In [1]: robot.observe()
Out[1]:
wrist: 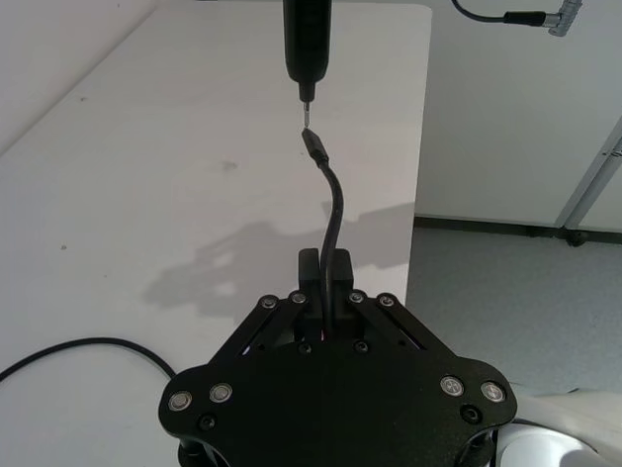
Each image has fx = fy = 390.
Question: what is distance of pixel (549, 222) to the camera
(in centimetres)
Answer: about 115.3 centimetres

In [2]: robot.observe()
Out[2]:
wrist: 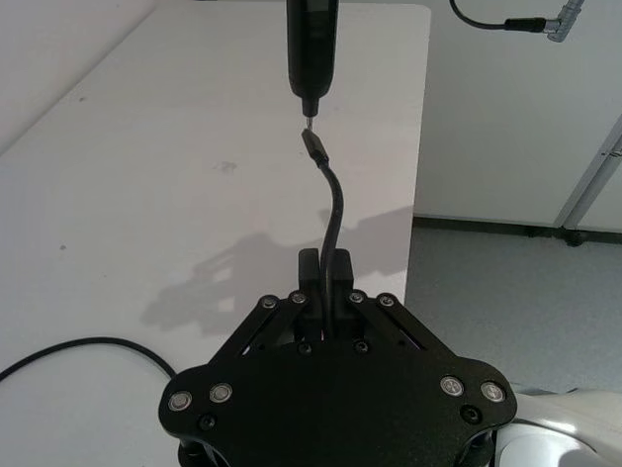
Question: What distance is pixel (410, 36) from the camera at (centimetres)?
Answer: about 63.5 centimetres

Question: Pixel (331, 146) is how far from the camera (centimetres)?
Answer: about 47.1 centimetres

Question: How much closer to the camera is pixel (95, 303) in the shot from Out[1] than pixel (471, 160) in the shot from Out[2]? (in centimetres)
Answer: 74.8 centimetres

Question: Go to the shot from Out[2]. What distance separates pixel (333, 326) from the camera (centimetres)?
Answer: about 15.1 centimetres

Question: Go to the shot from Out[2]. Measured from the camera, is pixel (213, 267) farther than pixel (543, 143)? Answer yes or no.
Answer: no

